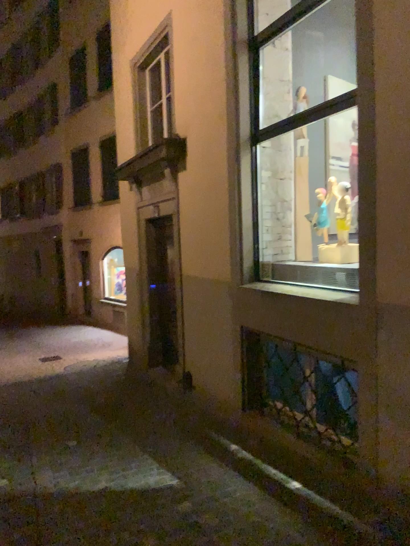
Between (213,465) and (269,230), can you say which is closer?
(213,465)

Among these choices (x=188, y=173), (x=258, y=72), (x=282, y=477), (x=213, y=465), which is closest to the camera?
(x=282, y=477)

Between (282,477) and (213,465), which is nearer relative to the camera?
(282,477)

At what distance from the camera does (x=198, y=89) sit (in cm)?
464

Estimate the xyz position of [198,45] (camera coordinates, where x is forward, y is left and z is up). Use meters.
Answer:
(4.55, 0.05, 2.22)

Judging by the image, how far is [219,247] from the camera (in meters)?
4.66

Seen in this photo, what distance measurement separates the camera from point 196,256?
4.99 m

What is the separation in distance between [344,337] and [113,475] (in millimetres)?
2024

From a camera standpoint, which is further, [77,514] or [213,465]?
[213,465]

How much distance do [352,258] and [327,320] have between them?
80cm

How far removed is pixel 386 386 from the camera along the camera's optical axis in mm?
2721

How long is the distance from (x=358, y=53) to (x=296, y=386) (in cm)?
254

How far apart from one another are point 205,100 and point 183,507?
3633 millimetres

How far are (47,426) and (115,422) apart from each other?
0.68m

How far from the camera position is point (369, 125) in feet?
8.89

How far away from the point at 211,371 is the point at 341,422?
1779mm

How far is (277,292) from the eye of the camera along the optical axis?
3.75m

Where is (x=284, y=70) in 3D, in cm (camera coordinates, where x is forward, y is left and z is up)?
(459, -81, 199)

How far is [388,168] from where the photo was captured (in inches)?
103

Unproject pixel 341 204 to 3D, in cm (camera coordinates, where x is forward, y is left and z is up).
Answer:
(381, -115, 52)

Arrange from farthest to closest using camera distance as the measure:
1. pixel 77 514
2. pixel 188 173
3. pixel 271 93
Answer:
1. pixel 188 173
2. pixel 271 93
3. pixel 77 514

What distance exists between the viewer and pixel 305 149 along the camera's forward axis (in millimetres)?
4477

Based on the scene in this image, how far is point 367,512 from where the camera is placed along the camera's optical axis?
274 cm
